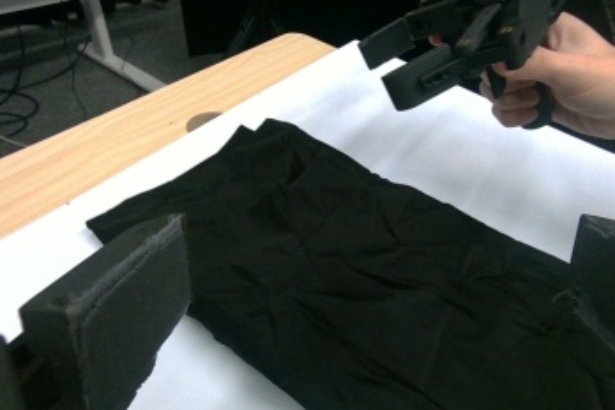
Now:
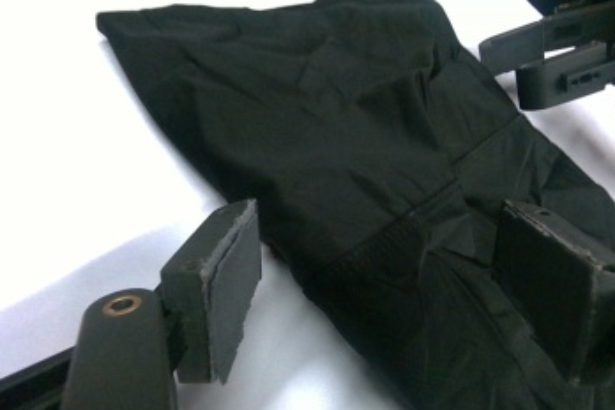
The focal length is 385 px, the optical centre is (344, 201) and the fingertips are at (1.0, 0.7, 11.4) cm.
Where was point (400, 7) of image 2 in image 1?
[268, 139]
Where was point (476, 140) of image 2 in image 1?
[330, 210]
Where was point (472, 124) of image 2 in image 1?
[326, 201]
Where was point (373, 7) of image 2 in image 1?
[252, 145]
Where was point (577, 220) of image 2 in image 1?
[427, 238]
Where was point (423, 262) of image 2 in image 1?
[273, 304]
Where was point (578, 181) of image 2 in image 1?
[427, 207]
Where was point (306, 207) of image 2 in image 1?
[203, 293]
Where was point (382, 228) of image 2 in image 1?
[245, 292]
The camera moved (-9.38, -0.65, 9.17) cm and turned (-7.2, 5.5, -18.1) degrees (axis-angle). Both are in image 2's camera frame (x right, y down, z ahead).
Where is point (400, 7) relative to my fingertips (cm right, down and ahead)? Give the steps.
Match in image 1: (268, 139)
Lens distortion: small
Without the rotation = (268, 139) rotated by (7.2, -5.5, 18.1) degrees = (259, 59)
Parallax in x = 259 - 400 = -141 px
Pixels from centre = 259 - 344 = -85 px
Depth = (focal length * move right - pixels from centre * move ahead) / parallax = (385 * (-9.38) - (-85) * 9.17) / (-141) = (-3611.3 - (-779.45)) / (-141) = -2831.85 / (-141) = 20.1 cm
Right of the camera = (x - centre x) * depth / focal length = (400 - 344) * 20.1 / 385 = 2.9 cm
Down from the camera = (y - centre y) * depth / focal length = (7 - 201) * 20.1 / 385 = -10.1 cm
From the fingertips = (right, down, depth) - fingertips = (2.9, -10.1, 20.1) - (1.0, 0.7, 11.4) = (1.9, -10.8, 8.7) cm
Between the fingers? no
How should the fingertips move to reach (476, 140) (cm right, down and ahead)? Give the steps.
Match in image 1: (330, 210)
Lens distortion: small
Without the rotation = (330, 210) rotated by (7.2, -5.5, 18.1) degrees = (299, 151)
Parallax in x = 299 - 476 = -177 px
Pixels from centre = 299 - 344 = -45 px
Depth = (focal length * move right - pixels from centre * move ahead) / parallax = (385 * (-9.38) - (-45) * 9.17) / (-177) = (-3611.3 - (-412.65)) / (-177) = -3198.65 / (-177) = 18.1 cm
Right of the camera = (x - centre x) * depth / focal length = (476 - 344) * 18.1 / 385 = 6.2 cm
Down from the camera = (y - centre y) * depth / focal length = (140 - 201) * 18.1 / 385 = -2.9 cm
From the fingertips = (right, down, depth) - fingertips = (6.2, -2.9, 18.1) - (1.0, 0.7, 11.4) = (5.2, -3.6, 6.7) cm
Between the fingers? no
